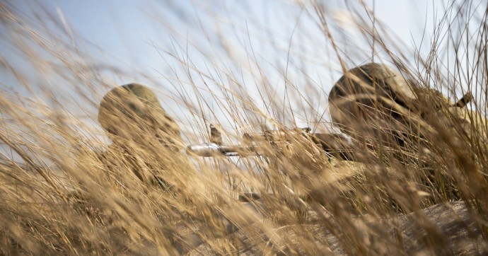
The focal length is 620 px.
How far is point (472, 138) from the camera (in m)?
1.616
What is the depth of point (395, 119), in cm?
190.2
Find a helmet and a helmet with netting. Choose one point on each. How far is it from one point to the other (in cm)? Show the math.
Helmet: pixel (370, 99), depth ~ 193.1 cm
Helmet with netting: pixel (137, 116), depth ~ 205.0 cm
Difference in the image plane ~ 74.9 cm
Depth difference = 205.0 - 193.1 = 11.9 cm
Total distance = sqrt(difference in the image plane**2 + depth difference**2) = sqrt(74.9**2 + 11.9**2) = 75.8 cm
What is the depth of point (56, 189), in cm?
204.0
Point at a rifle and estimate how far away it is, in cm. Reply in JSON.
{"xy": [273, 141], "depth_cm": 200.7}
